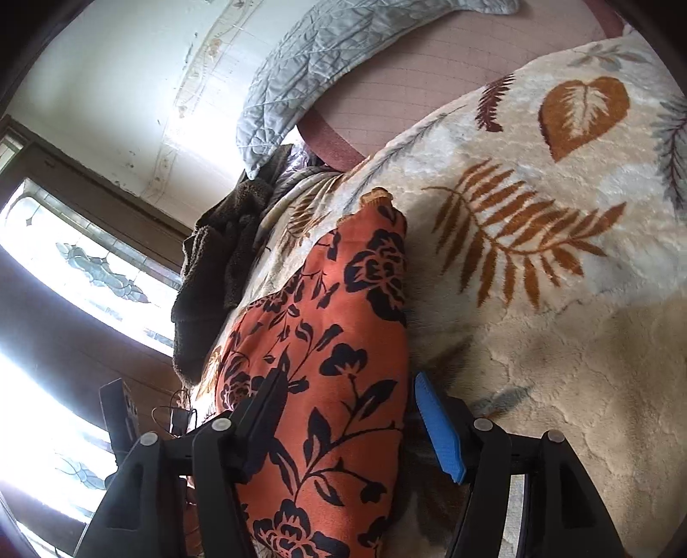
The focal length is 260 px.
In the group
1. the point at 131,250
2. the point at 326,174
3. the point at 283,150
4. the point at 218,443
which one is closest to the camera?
the point at 218,443

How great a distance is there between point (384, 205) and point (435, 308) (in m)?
0.093

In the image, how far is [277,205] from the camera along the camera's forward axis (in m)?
0.554

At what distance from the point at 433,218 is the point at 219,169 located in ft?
3.310

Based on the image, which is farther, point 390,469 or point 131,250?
point 131,250

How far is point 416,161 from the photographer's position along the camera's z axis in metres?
0.289

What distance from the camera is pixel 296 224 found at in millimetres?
477

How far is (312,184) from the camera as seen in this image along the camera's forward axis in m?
0.536

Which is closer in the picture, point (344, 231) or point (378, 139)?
point (344, 231)

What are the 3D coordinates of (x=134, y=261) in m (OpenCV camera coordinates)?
(-0.948, -0.182, 0.875)

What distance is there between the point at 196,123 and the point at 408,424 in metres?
1.089

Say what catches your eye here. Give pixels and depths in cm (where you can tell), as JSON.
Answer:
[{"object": "orange floral garment", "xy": [326, 344], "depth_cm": 16.6}, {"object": "stained-glass window", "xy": [90, 275]}]

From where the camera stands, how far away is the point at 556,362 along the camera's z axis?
0.338 ft

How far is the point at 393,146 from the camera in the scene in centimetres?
36.5

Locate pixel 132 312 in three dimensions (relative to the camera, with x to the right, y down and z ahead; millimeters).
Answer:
(-910, 42, 832)

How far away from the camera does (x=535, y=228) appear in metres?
0.140

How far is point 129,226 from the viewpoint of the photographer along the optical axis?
869 mm

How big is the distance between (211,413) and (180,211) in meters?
1.092
